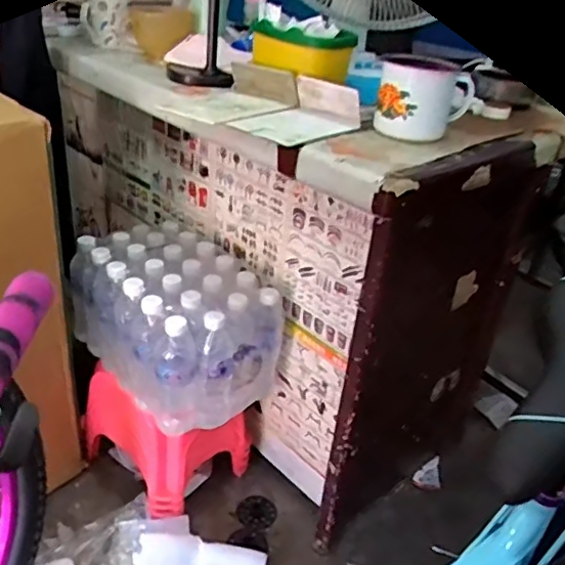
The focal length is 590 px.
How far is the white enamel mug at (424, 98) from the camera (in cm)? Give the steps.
Opposite edges: (377, 96), (474, 96)
Real span ≈ 13.0 cm
Span in pixels = 474 - 377 = 97 px
Depth = focal length · real span / span in pixels = 590 · 13.0 / 97 = 79.1 cm
